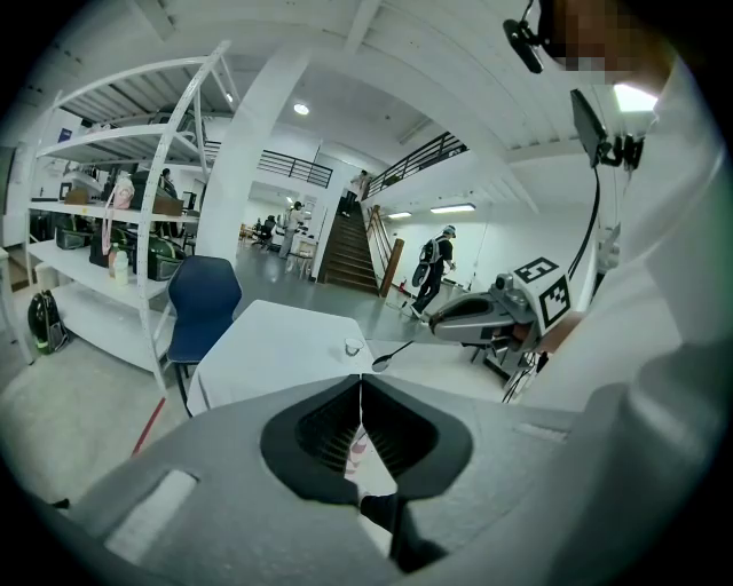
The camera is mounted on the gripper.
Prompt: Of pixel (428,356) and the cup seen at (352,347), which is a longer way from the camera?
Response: pixel (428,356)

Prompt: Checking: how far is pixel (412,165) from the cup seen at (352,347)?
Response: 4.59 m

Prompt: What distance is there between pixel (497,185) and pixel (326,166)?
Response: 5.22 m

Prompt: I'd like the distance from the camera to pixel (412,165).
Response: 3.61 m

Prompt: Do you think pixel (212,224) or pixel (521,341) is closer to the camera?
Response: pixel (521,341)

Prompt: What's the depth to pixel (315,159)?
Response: 4.91 m

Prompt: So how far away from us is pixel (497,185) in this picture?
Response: 2.14 m

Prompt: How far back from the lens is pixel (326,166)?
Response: 5.12 m

